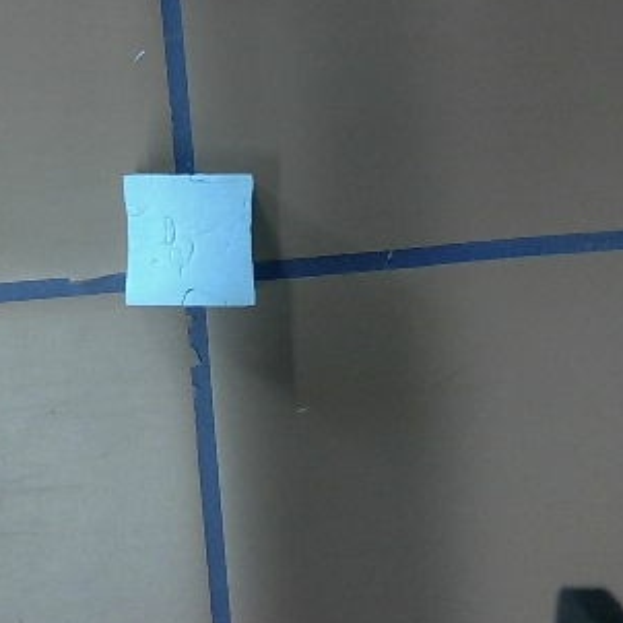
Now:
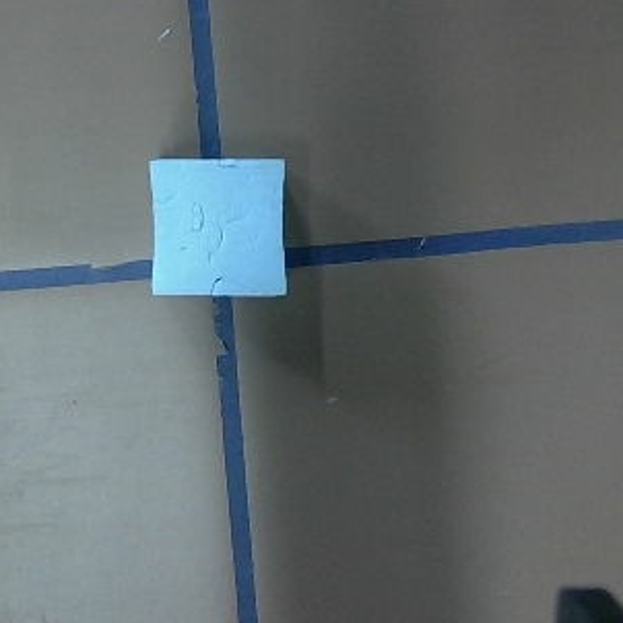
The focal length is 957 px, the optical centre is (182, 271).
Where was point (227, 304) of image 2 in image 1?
[201, 316]
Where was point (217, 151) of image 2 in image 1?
[190, 167]
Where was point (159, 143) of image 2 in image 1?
[134, 159]
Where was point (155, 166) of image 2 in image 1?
[128, 180]
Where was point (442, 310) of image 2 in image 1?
[409, 322]
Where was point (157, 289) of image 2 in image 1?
[130, 300]
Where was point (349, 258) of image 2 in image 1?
[319, 272]
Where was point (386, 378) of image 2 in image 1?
[356, 388]
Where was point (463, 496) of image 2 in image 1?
[431, 503]
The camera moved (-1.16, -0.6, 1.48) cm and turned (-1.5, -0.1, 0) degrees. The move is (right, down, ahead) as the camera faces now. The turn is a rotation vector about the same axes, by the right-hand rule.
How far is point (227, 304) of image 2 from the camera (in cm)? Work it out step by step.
Same point in image 1: (201, 316)
Lens distortion: small
Without the rotation = (201, 316) rotated by (1.5, 0.1, 0) degrees = (203, 291)
Shift in x = 203 - 227 = -24 px
Pixels from centre = 203 - 182 = 21 px
Depth = (focal length · move right - pixels from centre · move ahead) / shift = (957 · (-1.16) - 21 · 1.48) / (-24) = (-1110.12 - 31.08) / (-24) = -1141.2 / (-24) = 47.6 cm
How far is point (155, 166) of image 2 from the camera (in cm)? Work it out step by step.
Same point in image 1: (128, 180)
Lens distortion: small
Without the rotation = (128, 180) rotated by (1.5, 0.1, 0) degrees = (130, 155)
Shift in x = 130 - 155 = -25 px
Pixels from centre = 130 - 182 = -52 px
Depth = (focal length · move right - pixels from centre · move ahead) / shift = (957 · (-1.16) - (-52) · 1.48) / (-25) = (-1110.12 - (-76.96)) / (-25) = -1033.16 / (-25) = 41.3 cm
